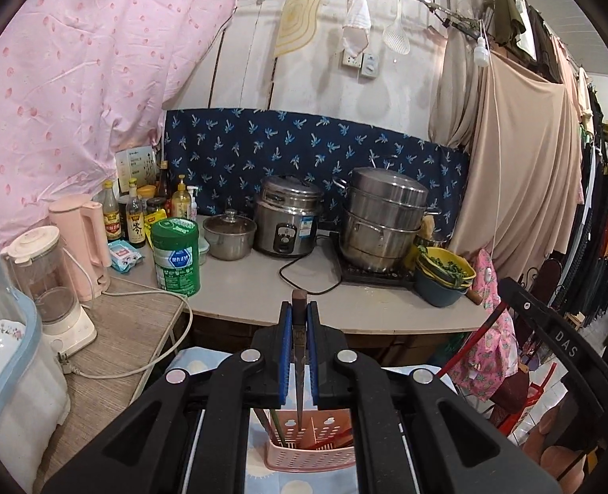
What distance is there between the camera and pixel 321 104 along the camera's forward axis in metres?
0.992

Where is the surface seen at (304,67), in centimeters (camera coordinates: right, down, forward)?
(0.5, -82.6, 90.8)

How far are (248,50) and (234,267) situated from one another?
0.993m

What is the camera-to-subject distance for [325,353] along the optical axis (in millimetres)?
83

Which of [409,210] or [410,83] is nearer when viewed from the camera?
[409,210]

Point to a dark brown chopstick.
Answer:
(299, 368)

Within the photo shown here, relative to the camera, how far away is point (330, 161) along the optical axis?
998 mm

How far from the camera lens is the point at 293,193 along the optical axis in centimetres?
79.2

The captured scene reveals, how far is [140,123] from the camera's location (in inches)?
28.13

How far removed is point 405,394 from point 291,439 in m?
0.380

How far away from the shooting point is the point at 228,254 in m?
0.801

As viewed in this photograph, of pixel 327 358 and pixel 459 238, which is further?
pixel 459 238

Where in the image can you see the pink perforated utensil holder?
[310, 455]

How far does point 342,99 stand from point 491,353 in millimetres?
1321

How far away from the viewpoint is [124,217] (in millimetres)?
733

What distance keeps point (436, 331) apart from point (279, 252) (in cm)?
59.4

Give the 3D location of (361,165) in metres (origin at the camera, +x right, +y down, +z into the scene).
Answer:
(0.252, -0.357, 1.009)

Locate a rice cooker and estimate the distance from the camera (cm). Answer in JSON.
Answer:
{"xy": [287, 221], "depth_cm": 81.2}

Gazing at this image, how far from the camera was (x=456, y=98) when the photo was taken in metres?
0.860

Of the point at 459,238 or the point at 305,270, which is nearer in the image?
the point at 305,270
